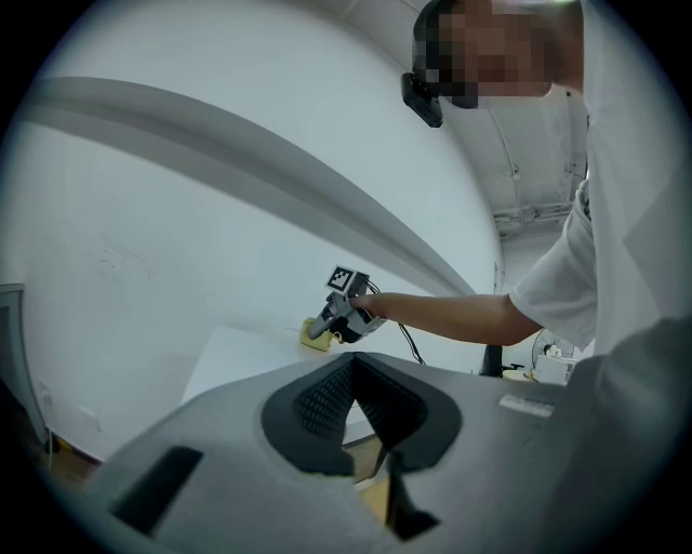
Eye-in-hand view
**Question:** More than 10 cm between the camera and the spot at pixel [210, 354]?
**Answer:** yes

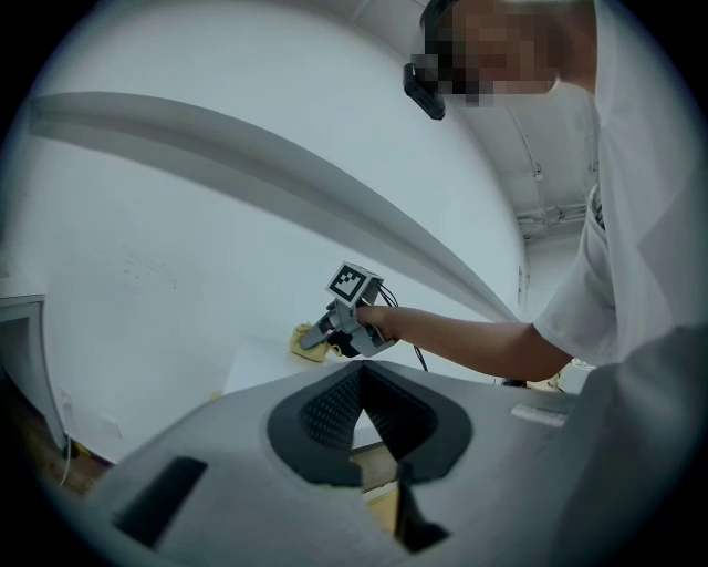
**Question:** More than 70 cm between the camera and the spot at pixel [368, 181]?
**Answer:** no

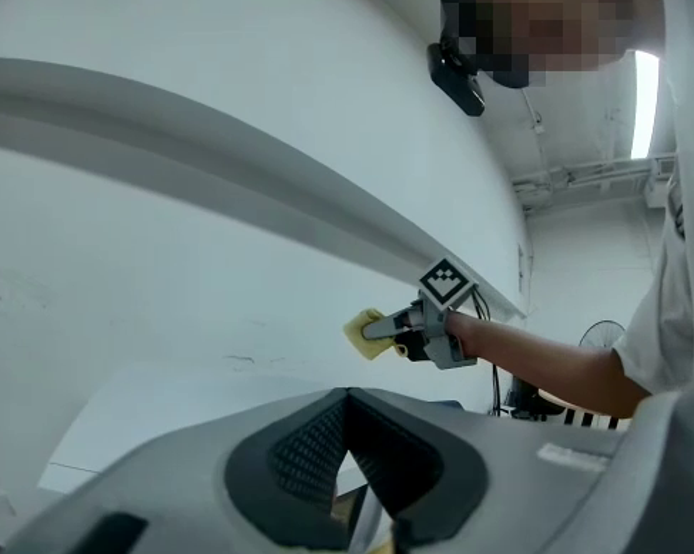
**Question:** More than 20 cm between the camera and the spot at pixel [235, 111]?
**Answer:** yes

